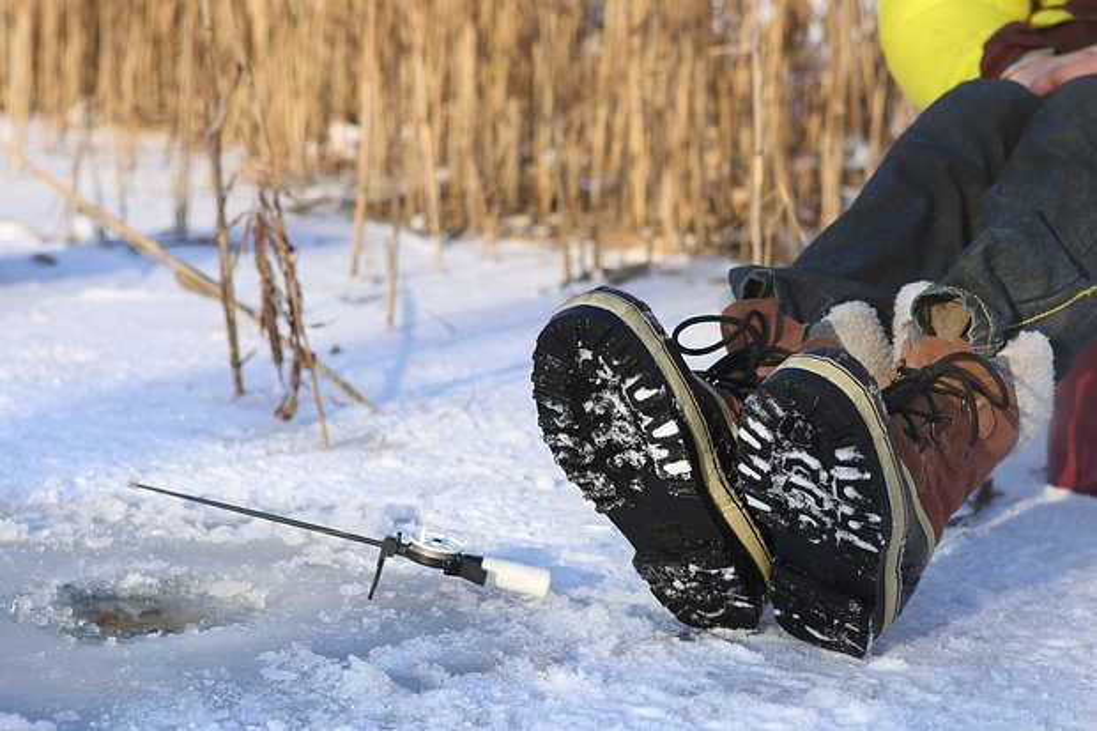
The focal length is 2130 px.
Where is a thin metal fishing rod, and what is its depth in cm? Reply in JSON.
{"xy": [406, 549], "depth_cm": 185.1}
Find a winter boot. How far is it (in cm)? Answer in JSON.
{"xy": [664, 441], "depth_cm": 171.7}
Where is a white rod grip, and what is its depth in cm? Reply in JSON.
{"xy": [517, 576], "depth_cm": 186.6}
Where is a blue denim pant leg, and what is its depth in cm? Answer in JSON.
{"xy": [906, 209], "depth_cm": 201.3}
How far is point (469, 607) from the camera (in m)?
1.865
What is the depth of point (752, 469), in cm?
169.7
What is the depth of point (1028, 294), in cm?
183.6
